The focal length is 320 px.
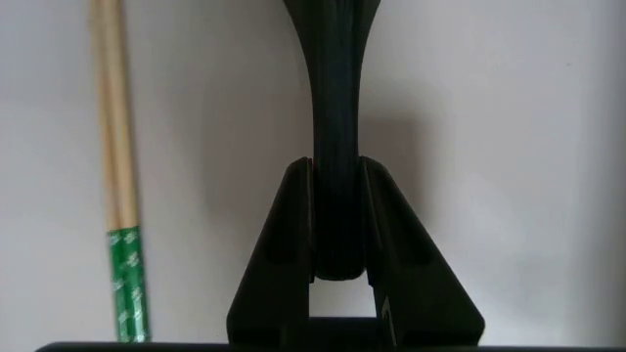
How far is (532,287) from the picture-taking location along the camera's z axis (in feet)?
0.542

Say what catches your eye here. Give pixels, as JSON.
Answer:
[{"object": "black spoon", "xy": [335, 88]}]

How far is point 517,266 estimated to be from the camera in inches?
6.48

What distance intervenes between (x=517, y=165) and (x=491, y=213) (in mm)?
27

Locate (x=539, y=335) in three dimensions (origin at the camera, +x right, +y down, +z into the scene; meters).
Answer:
(0.124, 0.087, 0.170)

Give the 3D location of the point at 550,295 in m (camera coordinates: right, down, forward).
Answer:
(0.125, 0.064, 0.164)

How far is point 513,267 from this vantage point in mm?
165

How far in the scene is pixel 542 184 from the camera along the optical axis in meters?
0.158

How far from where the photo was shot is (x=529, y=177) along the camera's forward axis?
0.159 m

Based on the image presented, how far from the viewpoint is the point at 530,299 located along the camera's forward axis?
6.53 inches

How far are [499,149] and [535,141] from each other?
0.71 inches

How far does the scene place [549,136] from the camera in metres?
0.154

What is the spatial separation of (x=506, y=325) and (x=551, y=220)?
0.061m

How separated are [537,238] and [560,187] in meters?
0.028

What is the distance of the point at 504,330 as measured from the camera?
0.559ft
